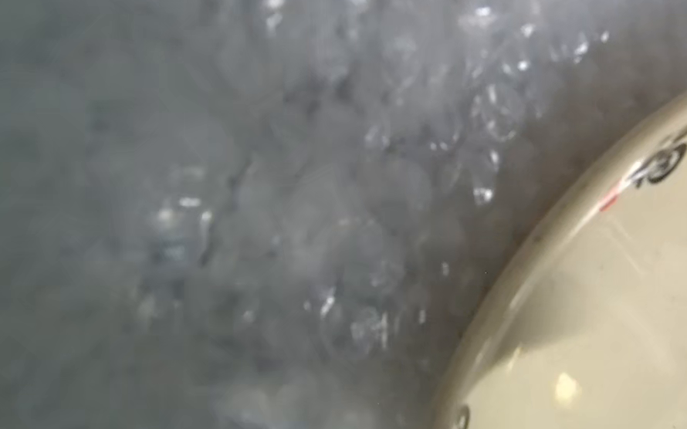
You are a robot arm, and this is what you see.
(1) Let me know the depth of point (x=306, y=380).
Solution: 9.3 cm
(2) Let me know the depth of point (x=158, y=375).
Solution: 8.3 cm
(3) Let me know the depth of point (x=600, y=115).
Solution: 9.0 cm
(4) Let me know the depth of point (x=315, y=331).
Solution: 9.0 cm
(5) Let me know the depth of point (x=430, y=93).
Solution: 7.7 cm
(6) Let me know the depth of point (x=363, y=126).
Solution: 7.7 cm
